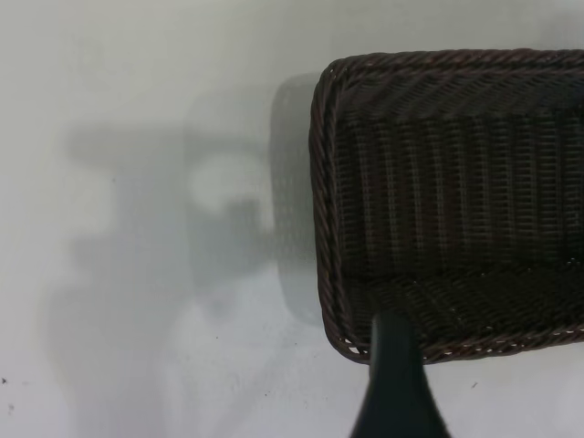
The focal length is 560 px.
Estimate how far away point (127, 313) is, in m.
0.43
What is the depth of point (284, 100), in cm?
45.0
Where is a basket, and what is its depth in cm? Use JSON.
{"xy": [447, 154], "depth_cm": 46.0}
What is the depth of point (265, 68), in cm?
44.5
